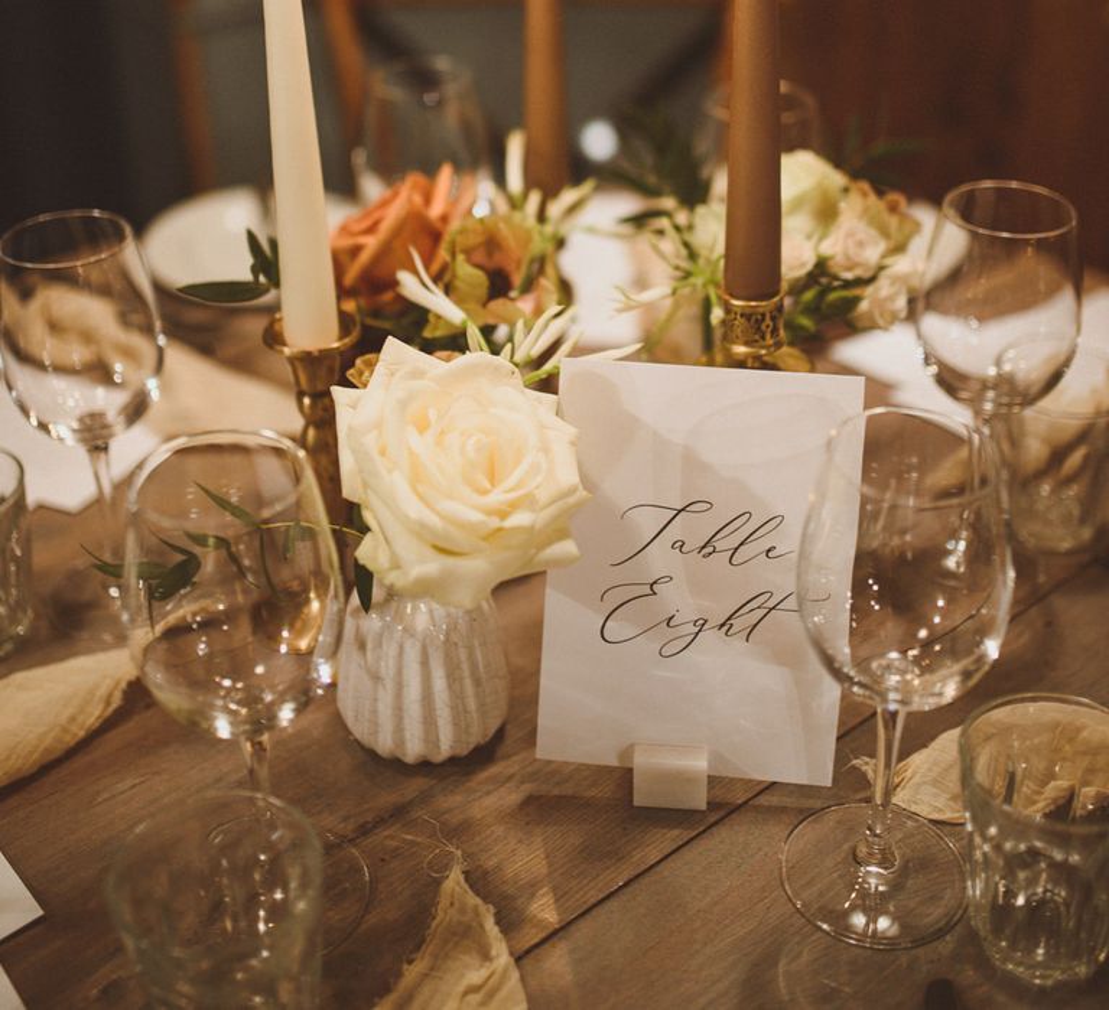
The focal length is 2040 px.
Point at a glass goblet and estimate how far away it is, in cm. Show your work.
Pixel: (898, 651)
Edges: (868, 945), (920, 413)
Span in pixels = √((920 - 868)² + (945 - 413)²) = 535 px
Real span ≈ 21.9 cm
Distance from the camera = focal length × real span / span in pixels = 2040 × 21.9 / 535 = 83.5 cm
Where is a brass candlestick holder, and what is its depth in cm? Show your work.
Pixel: (318, 403)
Edges: (279, 313), (335, 523)
Span in pixels = √((335 - 279)² + (523 - 313)²) = 217 px
Real span ≈ 10.2 cm
Distance from the camera = focal length × real span / span in pixels = 2040 × 10.2 / 217 = 95.9 cm
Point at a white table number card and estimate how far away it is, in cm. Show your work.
Pixel: (690, 570)
Edges: (682, 743), (699, 368)
Span in pixels = √((699 - 682)² + (743 - 368)²) = 375 px
Real span ≈ 16.4 cm
Distance from the camera = focal length × real span / span in pixels = 2040 × 16.4 / 375 = 89.2 cm
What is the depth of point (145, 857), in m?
0.804
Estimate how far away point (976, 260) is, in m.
1.024
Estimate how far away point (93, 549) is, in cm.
107.2
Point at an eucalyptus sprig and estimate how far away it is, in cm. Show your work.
Pixel: (210, 541)
Edges: (94, 564), (363, 536)
Span in pixels = √((363 - 94)² + (564 - 536)²) = 270 px
Real span ≈ 11.1 cm
Distance from the camera = focal length × real span / span in pixels = 2040 × 11.1 / 270 = 83.9 cm
